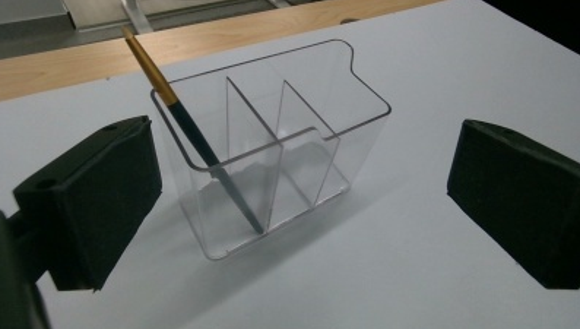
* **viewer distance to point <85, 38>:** 1372 millimeters
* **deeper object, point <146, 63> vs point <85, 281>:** point <146, 63>
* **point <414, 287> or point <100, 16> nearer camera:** point <414, 287>
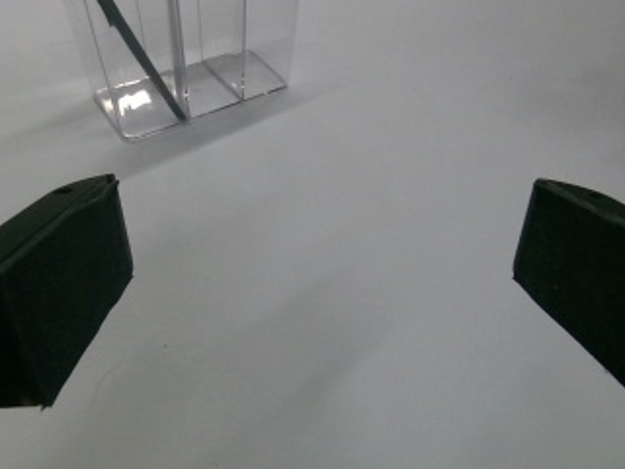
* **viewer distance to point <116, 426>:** 163 millimeters
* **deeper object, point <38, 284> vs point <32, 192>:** point <32, 192>
